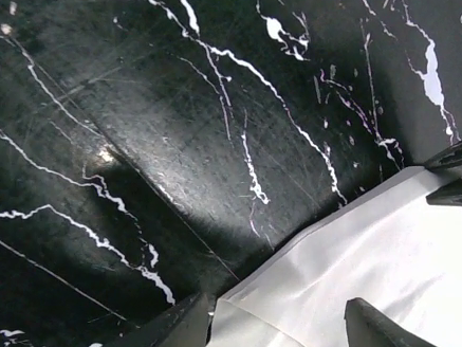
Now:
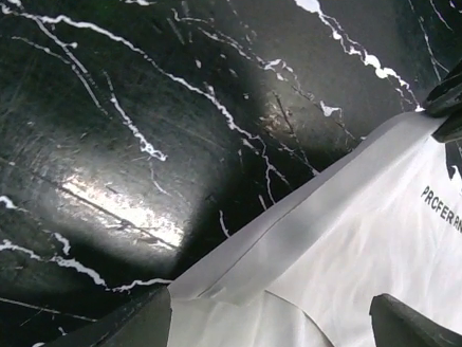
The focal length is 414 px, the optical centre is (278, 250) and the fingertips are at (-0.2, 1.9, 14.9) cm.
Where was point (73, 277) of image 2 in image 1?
[149, 290]
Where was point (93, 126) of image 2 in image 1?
[217, 155]
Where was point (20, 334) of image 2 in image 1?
[85, 330]
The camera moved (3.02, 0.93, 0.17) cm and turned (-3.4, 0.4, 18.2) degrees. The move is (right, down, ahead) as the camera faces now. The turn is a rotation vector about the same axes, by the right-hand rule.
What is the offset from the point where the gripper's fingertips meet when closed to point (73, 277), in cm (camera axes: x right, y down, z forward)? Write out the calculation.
Match in image 1: (149, 290)
Lens distortion: small
With the camera's turn undone = (149, 290) rotated by (3.4, -0.4, -18.2) degrees = (162, 304)
Disparity in x = 162 - 73 = 89 px
Pixels from centre = 162 - 278 = -116 px
Depth = (focal length · move right - pixels from centre · move ahead) / disparity = (414 · 3.02 - (-116) · 0.17) / 89 = (1250.28 - (-19.72)) / 89 = 1270 / 89 = 14.3 cm
Right of the camera = (x - centre x) · depth / focal length = (73 - 278) · 14.3 / 414 = -7.1 cm
Down from the camera = (y - centre y) · depth / focal length = (277 - 250) · 14.3 / 414 = 0.9 cm
Offset = (right, down, depth) - fingertips = (-7.1, 0.9, 14.3) - (-0.2, 1.9, 14.9) = (-6.9, -1.0, -0.6) cm
Would closing now pinch that exact spot? no
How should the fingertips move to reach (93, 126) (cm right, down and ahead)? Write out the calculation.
Match in image 1: (217, 155)
Lens distortion: small
With the camera's turn undone = (217, 155) rotated by (3.4, -0.4, -18.2) degrees = (182, 154)
Disparity in x = 182 - 93 = 89 px
Pixels from centre = 182 - 278 = -96 px
Depth = (focal length · move right - pixels from centre · move ahead) / disparity = (414 · 3.02 - (-96) · 0.17) / 89 = (1250.28 - (-16.32)) / 89 = 1266.6 / 89 = 14.2 cm
Right of the camera = (x - centre x) · depth / focal length = (93 - 278) · 14.2 / 414 = -6.3 cm
Down from the camera = (y - centre y) · depth / focal length = (126 - 250) · 14.2 / 414 = -4.3 cm
Offset = (right, down, depth) - fingertips = (-6.3, -4.3, 14.2) - (-0.2, 1.9, 14.9) = (-6.1, -6.2, -0.7) cm
Would closing now pinch that exact spot? no
